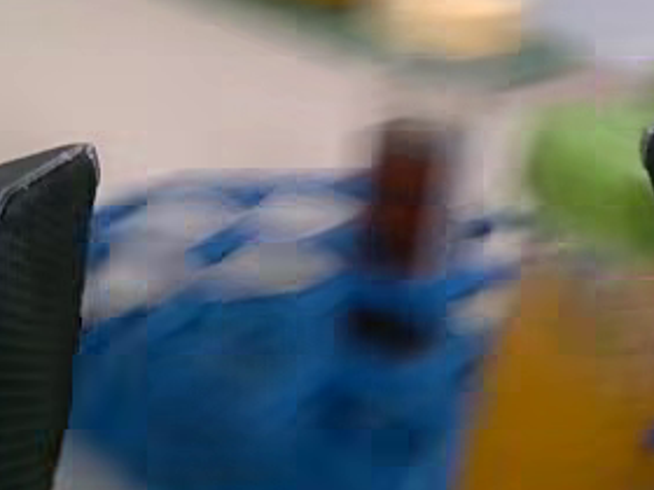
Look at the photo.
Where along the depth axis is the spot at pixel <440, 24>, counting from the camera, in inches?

7.8 inches

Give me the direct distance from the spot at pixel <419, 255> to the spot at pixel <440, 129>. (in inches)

1.3 inches

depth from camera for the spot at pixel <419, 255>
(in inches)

9.0 inches

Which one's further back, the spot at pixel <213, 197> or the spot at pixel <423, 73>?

the spot at pixel <213, 197>

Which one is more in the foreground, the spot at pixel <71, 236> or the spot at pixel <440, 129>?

the spot at pixel <71, 236>

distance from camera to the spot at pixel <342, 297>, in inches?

8.9 inches

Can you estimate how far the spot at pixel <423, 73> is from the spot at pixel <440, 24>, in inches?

0.5 inches

